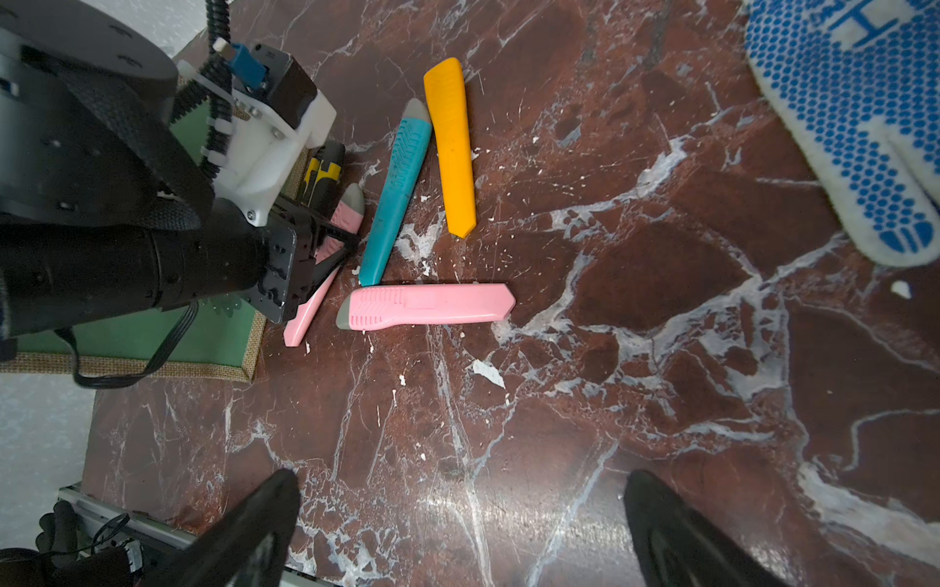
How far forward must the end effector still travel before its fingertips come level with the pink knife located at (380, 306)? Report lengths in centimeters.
17.3 centimeters.
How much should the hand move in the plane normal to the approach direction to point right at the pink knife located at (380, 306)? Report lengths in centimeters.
Left 6.6 centimeters and down 4.0 centimeters.
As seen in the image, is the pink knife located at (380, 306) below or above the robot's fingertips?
Above.
